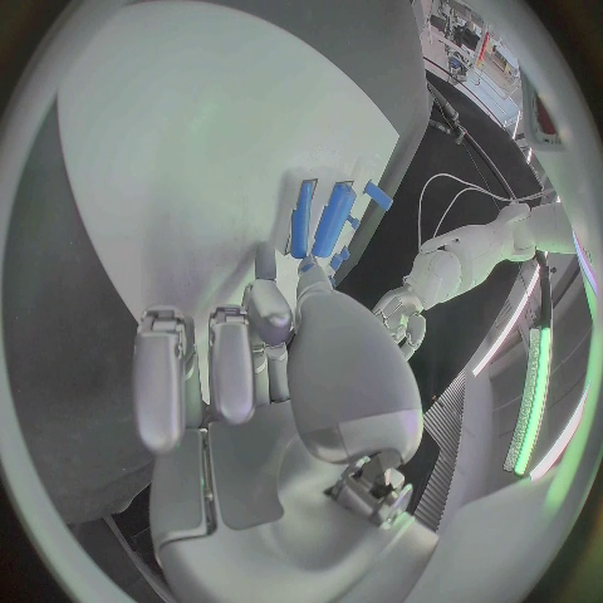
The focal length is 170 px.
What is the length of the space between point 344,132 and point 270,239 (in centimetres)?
9.9

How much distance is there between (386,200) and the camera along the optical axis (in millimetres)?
199

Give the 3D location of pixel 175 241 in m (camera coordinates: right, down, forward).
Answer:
(-0.058, -0.023, 0.069)

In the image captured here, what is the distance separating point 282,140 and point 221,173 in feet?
0.13

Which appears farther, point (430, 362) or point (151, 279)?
point (430, 362)

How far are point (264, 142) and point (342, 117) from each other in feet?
0.25

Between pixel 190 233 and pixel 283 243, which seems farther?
pixel 283 243

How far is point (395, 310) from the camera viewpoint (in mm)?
342

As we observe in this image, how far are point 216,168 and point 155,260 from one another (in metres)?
0.04

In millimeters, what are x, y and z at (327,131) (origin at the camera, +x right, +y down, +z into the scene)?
(24, -100, 99)

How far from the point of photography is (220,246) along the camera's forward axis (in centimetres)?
9.5

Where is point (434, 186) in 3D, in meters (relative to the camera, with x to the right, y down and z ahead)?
(0.537, -0.354, 0.465)

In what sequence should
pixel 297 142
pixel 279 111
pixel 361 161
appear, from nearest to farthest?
pixel 279 111, pixel 297 142, pixel 361 161

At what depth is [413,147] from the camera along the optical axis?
0.35 m

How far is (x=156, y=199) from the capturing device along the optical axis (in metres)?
0.05

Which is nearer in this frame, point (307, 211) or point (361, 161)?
point (307, 211)

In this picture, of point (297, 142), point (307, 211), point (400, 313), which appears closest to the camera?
point (297, 142)

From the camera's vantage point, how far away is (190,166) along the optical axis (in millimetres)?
54

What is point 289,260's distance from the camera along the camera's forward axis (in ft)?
0.60

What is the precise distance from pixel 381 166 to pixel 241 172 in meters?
0.26

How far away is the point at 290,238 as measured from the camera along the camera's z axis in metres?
0.13

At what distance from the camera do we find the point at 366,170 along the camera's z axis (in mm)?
189
